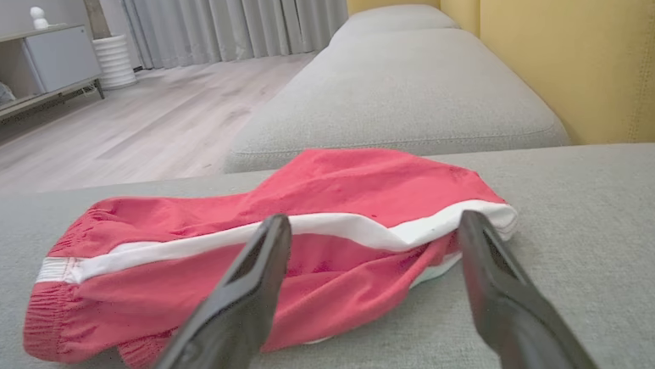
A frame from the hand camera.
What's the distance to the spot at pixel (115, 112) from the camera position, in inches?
101.5 inches

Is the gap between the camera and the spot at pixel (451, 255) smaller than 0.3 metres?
yes

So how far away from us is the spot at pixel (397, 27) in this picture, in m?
1.678 metres

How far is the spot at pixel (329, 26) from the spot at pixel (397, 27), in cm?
208.1 centimetres

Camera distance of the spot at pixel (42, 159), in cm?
195.9 centimetres

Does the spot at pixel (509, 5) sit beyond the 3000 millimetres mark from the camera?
no

